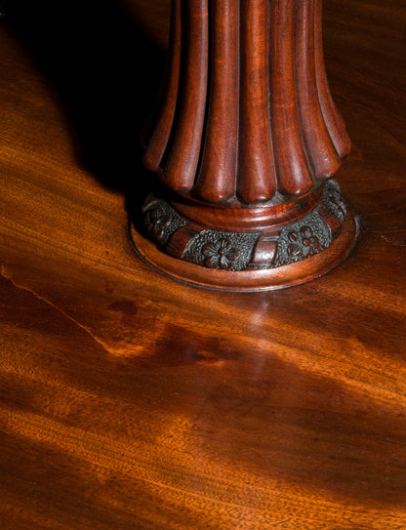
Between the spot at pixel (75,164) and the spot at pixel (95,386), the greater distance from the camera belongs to the spot at pixel (75,164).
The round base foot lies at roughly 39.5 inches from the camera.
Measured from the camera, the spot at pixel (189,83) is 38.1 inches away.
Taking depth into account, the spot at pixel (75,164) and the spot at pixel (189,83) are 8.1 inches apart.
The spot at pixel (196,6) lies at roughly 36.7 inches from the camera.
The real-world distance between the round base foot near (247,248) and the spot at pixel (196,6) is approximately 7.3 inches.
